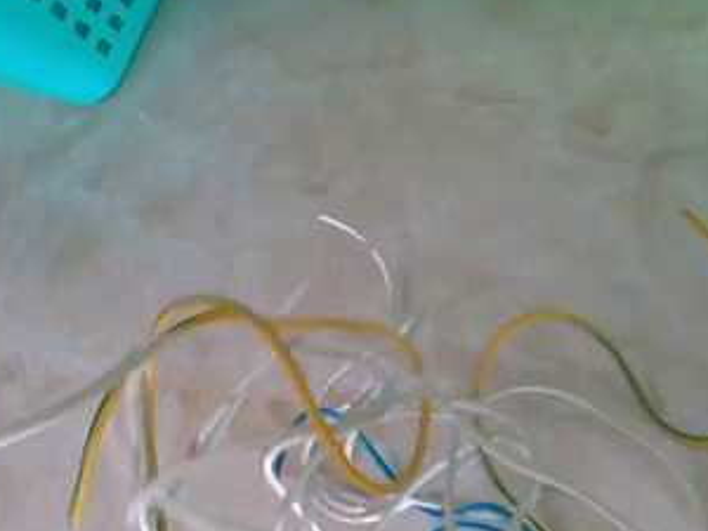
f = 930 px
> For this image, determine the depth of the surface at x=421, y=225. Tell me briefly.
26.3 cm from the camera.
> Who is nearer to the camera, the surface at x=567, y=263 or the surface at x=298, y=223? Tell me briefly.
The surface at x=567, y=263 is closer.
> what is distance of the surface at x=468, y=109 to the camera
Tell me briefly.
I'd say 26.7 cm.
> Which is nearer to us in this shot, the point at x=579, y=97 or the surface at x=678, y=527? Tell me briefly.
It's the surface at x=678, y=527.
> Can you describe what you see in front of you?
A tangle of white, blue, and yellow-and-green wires lies on a pale mottled surface, with part of a turquoise container with square holes in the top left corner.
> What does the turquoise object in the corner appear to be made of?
Plastic.
